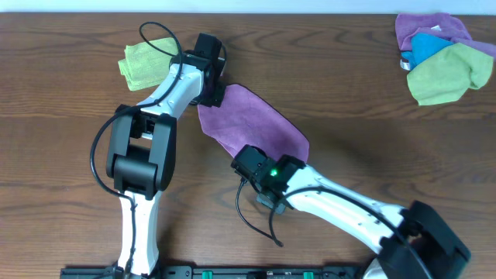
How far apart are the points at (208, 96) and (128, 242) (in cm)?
38.5
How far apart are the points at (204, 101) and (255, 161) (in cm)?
29.4
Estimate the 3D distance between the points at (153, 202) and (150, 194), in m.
0.030
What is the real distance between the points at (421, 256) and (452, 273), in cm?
3.7
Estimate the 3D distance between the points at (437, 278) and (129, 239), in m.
0.482
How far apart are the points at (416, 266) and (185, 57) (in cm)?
53.7
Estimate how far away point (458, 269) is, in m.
0.444
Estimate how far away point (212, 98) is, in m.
0.884
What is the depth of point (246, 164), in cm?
64.8
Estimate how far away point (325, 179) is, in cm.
53.8
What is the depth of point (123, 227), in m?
0.616
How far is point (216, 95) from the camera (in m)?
0.884
